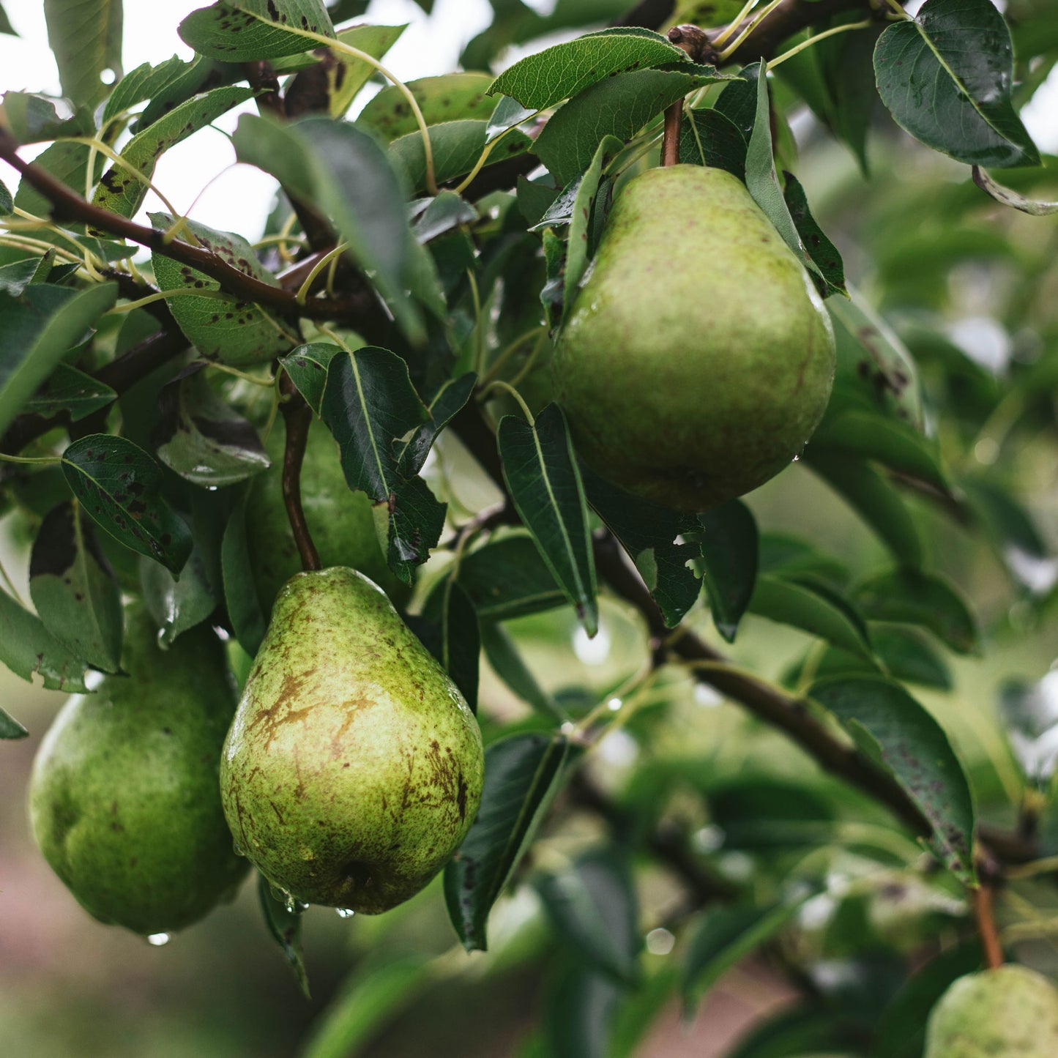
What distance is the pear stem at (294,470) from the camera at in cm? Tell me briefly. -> It's roughly 43.9 centimeters from the lens.
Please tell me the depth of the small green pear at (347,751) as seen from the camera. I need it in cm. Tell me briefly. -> It's roughly 37.7 centimeters from the lens.
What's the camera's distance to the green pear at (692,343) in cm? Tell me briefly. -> Estimated at 35.4 centimeters.
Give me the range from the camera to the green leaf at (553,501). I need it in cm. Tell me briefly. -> Roughly 38.1 centimeters.
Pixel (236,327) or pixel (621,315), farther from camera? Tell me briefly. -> Pixel (236,327) is the more distant one.
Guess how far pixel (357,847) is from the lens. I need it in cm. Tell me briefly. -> Approximately 37.9 centimeters.
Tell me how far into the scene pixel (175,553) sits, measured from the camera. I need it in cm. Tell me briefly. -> It's 42.8 centimeters away.
